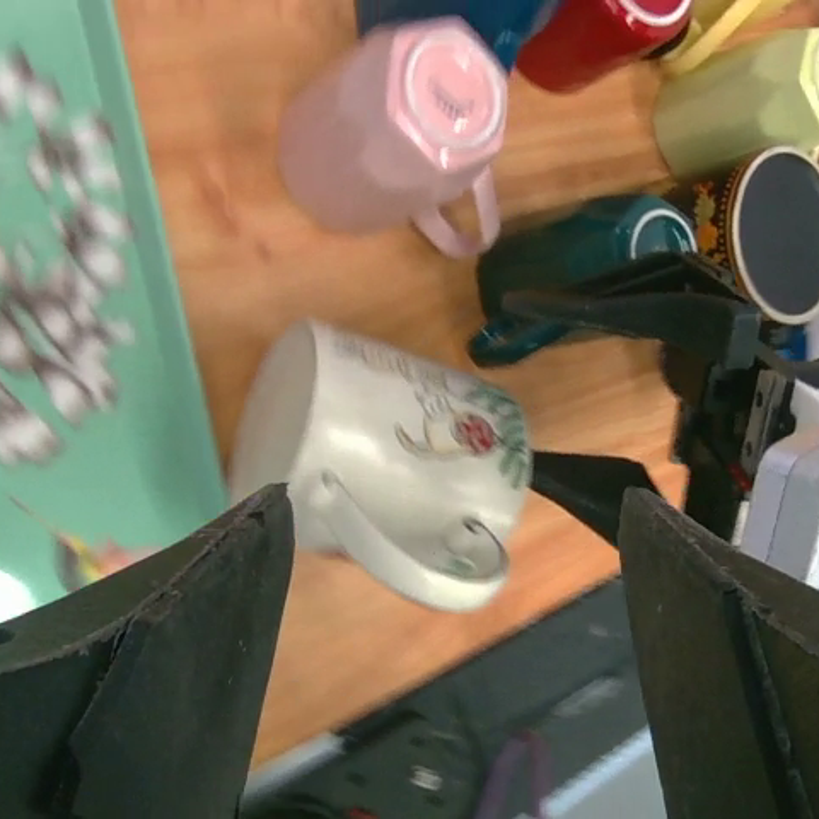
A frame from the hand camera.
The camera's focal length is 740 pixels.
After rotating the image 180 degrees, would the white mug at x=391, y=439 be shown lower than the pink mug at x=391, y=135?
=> No.
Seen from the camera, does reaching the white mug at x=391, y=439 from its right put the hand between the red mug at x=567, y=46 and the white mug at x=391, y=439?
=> Yes.
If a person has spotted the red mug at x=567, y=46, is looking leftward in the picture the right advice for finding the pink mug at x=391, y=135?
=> Yes.
